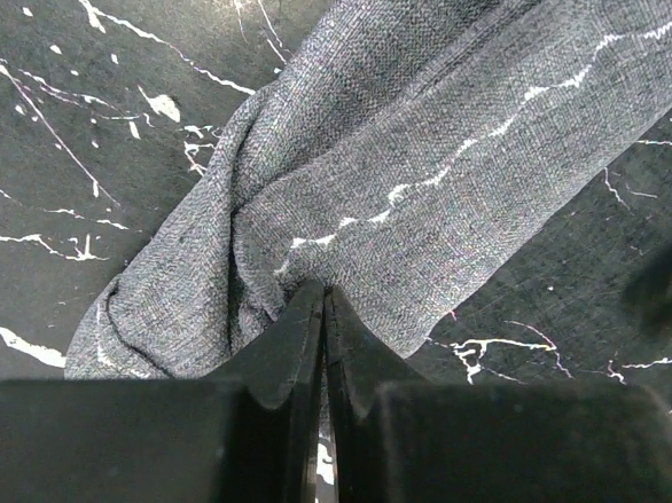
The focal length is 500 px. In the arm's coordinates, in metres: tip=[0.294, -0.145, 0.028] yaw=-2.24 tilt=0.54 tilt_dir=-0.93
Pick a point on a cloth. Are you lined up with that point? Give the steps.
Cloth: pixel (490, 67)
Where the gripper would land: (316, 271)
Gap right in the picture ≈ 0.043 m
Gap up in the picture ≈ 0.065 m
Picture right, in the arm's axes = (cos(yaw), sin(yaw)) = (cos(-2.24), sin(-2.24)) = (-0.620, -0.784)
Picture up, in the arm's axes = (-sin(yaw), cos(yaw)) = (0.784, -0.620)
Move = gap right · picture right + gap up · picture up = 0.043 · (-0.620, -0.784) + 0.065 · (0.784, -0.620) = (0.024, -0.074) m
New position = tip + move = (0.294, -0.145) + (0.024, -0.074) = (0.318, -0.219) m
Distance to move = √(0.024² + (-0.074)²) = 0.078 m
Lined up (within 0.02 m)? 0.078 ≥ 0.02, so no
